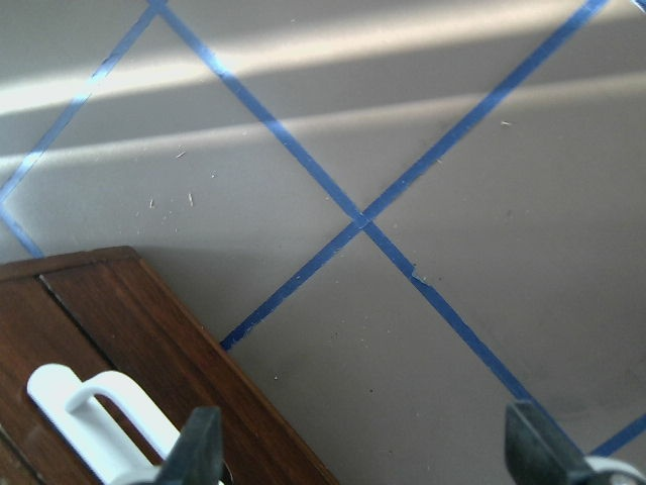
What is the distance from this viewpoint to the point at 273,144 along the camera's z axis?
36.8 centimetres

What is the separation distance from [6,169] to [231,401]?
295 millimetres

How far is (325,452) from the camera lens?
384mm

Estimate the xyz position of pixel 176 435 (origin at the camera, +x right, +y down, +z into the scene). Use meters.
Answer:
(-0.074, 0.095, 0.233)

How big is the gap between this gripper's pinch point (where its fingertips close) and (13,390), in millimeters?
173

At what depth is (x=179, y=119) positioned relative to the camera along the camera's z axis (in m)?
0.382

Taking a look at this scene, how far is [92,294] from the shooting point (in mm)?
313

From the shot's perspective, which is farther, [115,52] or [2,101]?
[2,101]

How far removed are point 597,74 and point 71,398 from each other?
375 mm

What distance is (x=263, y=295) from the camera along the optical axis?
38.2cm

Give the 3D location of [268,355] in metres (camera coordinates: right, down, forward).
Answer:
(-0.046, 0.091, 0.386)

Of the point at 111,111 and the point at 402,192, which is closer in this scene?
the point at 402,192

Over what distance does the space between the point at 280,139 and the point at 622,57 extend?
0.245 m

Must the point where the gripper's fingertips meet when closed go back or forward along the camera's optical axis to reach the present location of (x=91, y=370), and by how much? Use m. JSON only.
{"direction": "forward", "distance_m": 0.107}

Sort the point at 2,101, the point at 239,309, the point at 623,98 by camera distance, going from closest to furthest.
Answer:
the point at 623,98 → the point at 239,309 → the point at 2,101

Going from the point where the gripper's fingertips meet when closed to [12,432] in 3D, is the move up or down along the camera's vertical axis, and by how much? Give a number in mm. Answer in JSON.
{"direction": "down", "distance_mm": 26}

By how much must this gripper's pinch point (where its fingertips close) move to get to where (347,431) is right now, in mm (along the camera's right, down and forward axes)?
(7, 94, 218)

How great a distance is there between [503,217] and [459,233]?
0.106ft

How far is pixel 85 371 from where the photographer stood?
263mm

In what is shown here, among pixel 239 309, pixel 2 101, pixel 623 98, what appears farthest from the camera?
pixel 2 101

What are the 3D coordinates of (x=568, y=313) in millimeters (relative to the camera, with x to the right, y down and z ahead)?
(175, 50, 336)

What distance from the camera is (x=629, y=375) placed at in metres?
0.331

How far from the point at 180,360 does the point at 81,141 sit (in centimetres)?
21.2

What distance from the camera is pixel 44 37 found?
400 mm

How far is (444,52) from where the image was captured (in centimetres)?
33.6

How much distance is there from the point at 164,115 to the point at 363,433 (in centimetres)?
30.5

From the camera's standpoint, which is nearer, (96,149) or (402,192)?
(402,192)
